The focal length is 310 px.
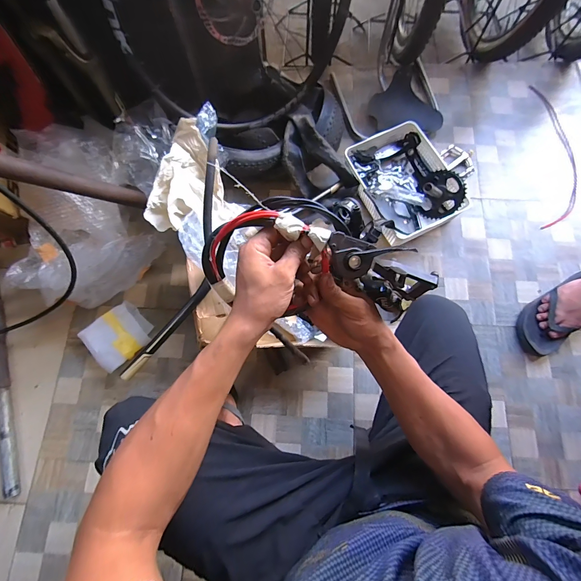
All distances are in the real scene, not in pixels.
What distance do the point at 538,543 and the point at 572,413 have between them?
78.2 centimetres

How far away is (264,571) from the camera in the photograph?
1.252 ft

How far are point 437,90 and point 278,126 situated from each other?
586 millimetres

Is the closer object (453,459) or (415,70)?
(453,459)

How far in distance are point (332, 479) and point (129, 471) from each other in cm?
28.4

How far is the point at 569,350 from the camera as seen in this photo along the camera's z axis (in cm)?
82.9

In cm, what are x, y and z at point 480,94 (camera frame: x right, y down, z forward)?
(67.7, -70.0, 108.3)

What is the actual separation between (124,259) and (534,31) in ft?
4.376

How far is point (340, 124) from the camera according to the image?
2.957ft

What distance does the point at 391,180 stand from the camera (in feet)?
3.055

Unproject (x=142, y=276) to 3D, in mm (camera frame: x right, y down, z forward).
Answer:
(-434, -42, 899)

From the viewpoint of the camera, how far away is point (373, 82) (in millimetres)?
1055

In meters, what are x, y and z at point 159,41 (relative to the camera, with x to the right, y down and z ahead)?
(-0.325, -0.616, 0.754)

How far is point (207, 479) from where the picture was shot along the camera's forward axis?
36.7cm

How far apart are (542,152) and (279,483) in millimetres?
1258

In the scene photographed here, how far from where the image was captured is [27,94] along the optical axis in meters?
0.781

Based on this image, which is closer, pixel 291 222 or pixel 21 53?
pixel 291 222

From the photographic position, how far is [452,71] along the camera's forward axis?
1079mm

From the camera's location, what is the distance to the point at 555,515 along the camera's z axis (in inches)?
10.44

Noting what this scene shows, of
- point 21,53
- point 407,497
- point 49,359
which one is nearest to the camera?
point 407,497

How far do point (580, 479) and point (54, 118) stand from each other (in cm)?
164.2

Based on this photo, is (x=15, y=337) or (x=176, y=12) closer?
(x=176, y=12)

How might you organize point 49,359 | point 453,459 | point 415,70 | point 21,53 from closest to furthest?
point 453,459, point 21,53, point 49,359, point 415,70
